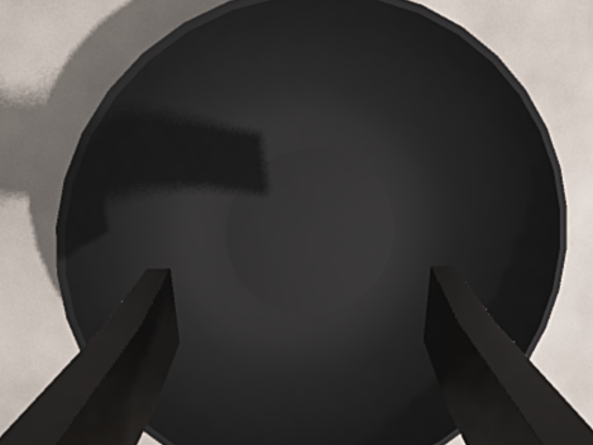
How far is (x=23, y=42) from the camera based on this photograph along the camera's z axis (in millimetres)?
209

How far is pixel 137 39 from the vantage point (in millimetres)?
213

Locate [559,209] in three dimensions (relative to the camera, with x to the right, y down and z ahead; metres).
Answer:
(0.103, -0.005, 0.197)

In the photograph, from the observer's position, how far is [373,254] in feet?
0.785

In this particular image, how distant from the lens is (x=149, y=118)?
19.4 cm

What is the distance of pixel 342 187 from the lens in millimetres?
231

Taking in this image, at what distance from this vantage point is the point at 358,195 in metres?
0.233

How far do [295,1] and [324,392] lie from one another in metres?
0.167

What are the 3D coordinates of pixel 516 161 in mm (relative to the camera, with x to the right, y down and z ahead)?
(90, -25, 207)

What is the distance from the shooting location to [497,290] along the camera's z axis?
0.737 ft

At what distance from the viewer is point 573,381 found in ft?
0.887

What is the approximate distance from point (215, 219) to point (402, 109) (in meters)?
0.095

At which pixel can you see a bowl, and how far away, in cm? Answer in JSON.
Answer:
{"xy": [312, 216], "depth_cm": 23.2}
